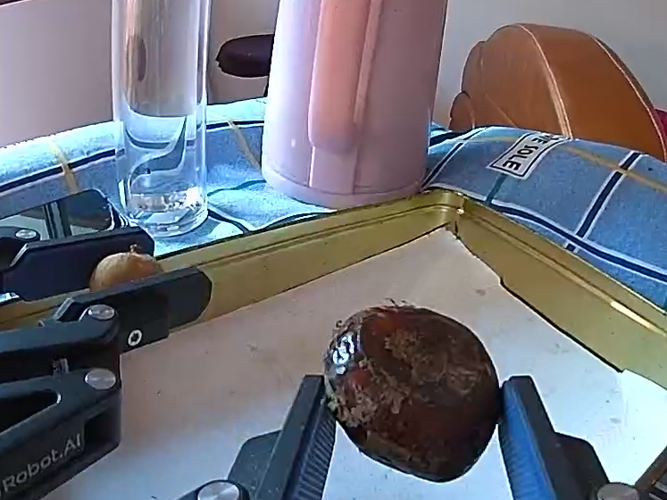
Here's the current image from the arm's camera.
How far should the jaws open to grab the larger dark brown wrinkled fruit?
About 39 mm, judging by the image.
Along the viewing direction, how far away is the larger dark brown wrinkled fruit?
Looks like 106 mm.
